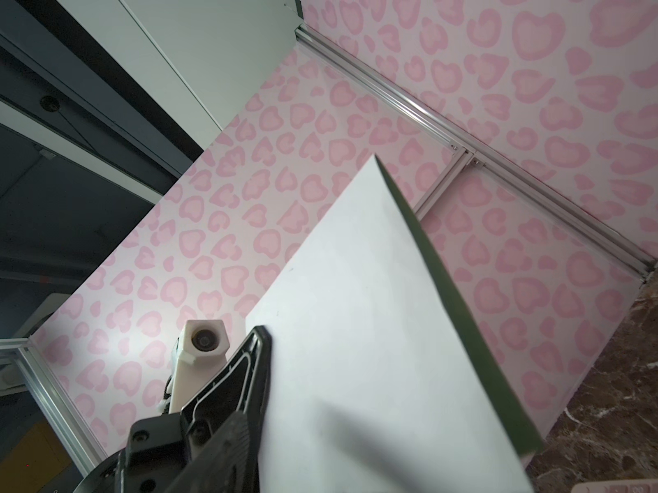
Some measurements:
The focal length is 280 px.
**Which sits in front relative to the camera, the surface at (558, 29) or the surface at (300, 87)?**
The surface at (558, 29).

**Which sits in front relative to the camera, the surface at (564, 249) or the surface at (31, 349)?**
The surface at (564, 249).

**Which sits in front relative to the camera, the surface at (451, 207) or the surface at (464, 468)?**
The surface at (464, 468).

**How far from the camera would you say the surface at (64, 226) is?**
2286 millimetres.

